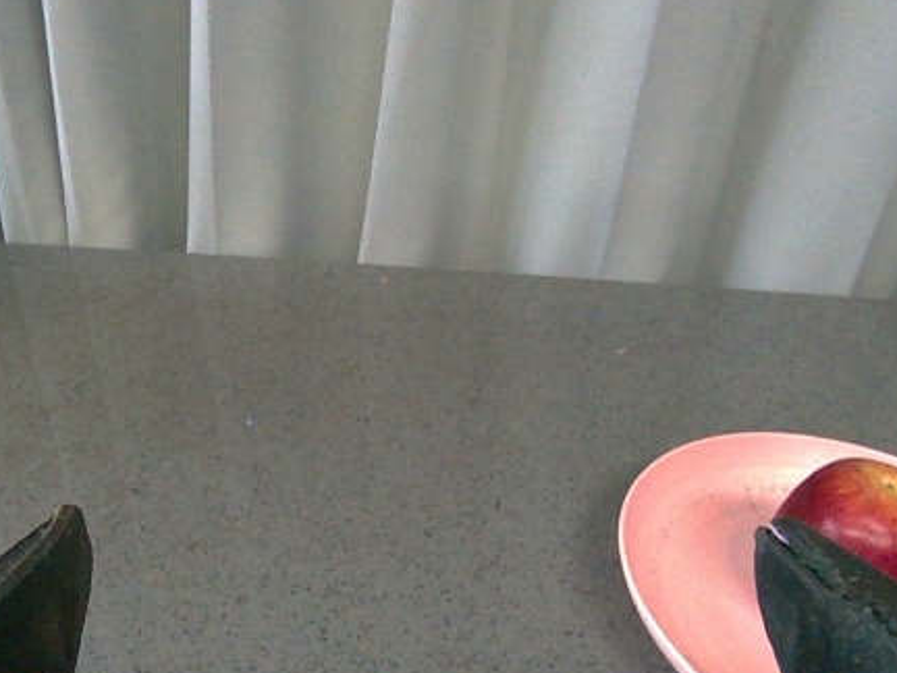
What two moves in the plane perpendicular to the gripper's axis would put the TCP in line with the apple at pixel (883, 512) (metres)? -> You'd move 0.227m to the right and 0.163m down.
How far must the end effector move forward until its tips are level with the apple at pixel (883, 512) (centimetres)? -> About 19.9cm, forward only.
